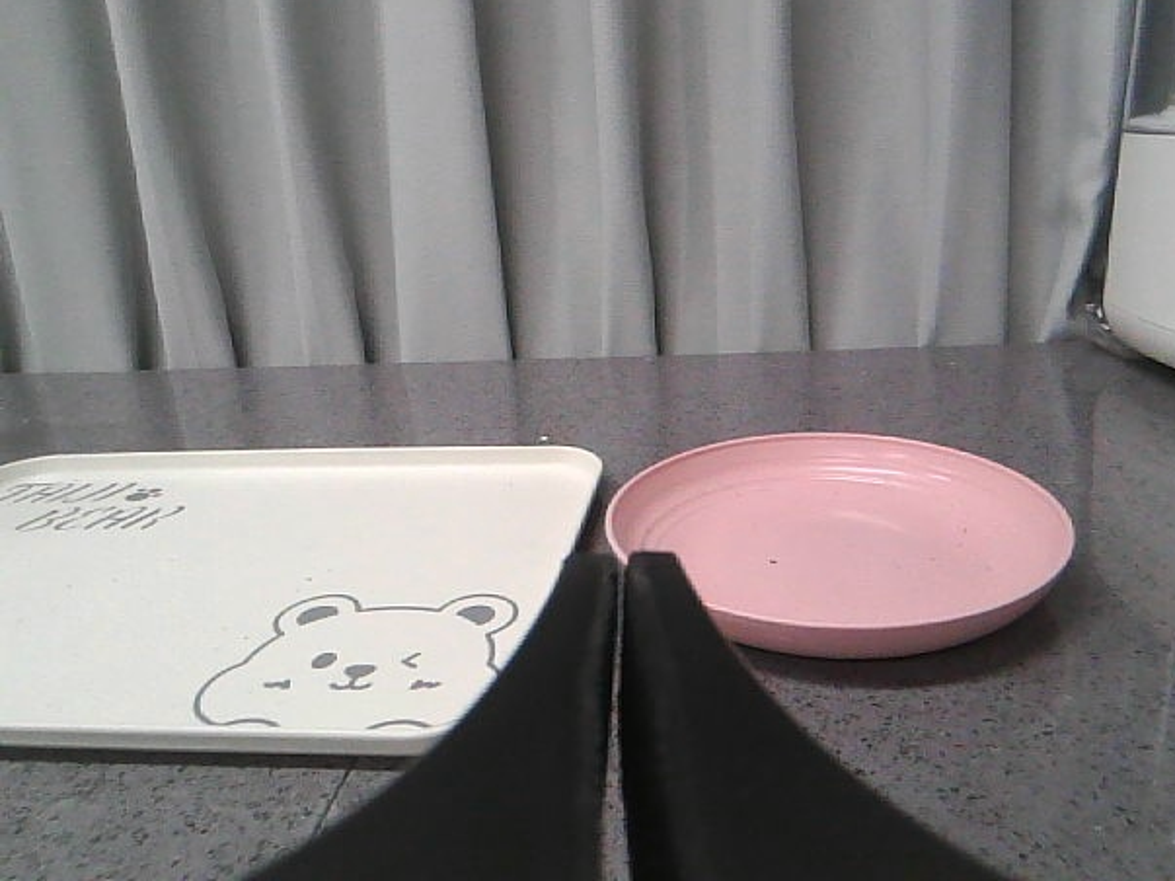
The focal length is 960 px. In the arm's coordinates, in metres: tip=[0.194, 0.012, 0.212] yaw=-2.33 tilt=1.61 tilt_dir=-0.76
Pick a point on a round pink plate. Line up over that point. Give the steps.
Round pink plate: pixel (825, 544)
Spot straight below the gripper: below the picture
Offset right in the picture ≈ 0.089 m
Offset up in the picture ≈ 0.294 m
Picture right, in the arm's axes = (cos(yaw), sin(yaw)) = (cos(-2.33), sin(-2.33)) = (-0.688, -0.725)
Picture up, in the arm's axes = (-sin(yaw), cos(yaw)) = (0.725, -0.688)
Move = offset right * picture right + offset up * picture up = 0.089 * (-0.688, -0.725) + 0.294 * (0.725, -0.688) = (0.152, -0.267) m
New position = tip + move = (0.194, 0.012) + (0.152, -0.267) = (0.346, -0.255) m
Length of the move = sqrt(0.152^2 + (-0.267)^2) = 0.307 m
Lined up to begin with (within 0.02 m)? 0.307 >= 0.02, so no
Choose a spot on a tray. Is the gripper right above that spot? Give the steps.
Tray: pixel (262, 599)
Spot straight below the gripper: below the picture
Offset right in the picture ≈ -0.167 m
Offset up in the picture ≈ 0.278 m
Picture right, in the arm's axes = (cos(yaw), sin(yaw)) = (cos(-2.33), sin(-2.33)) = (-0.688, -0.725)
Picture up, in the arm's axes = (-sin(yaw), cos(yaw)) = (0.725, -0.688)
Move = offset right * picture right + offset up * picture up = -0.167 * (-0.688, -0.725) + 0.278 * (0.725, -0.688) = (0.316, -0.070) m
New position = tip + move = (0.194, 0.012) + (0.316, -0.070) = (0.510, -0.058) m
Length of the move = sqrt(0.316^2 + (-0.070)^2) = 0.324 m
Lined up (within 0.02 m)? 0.324 >= 0.02, so no
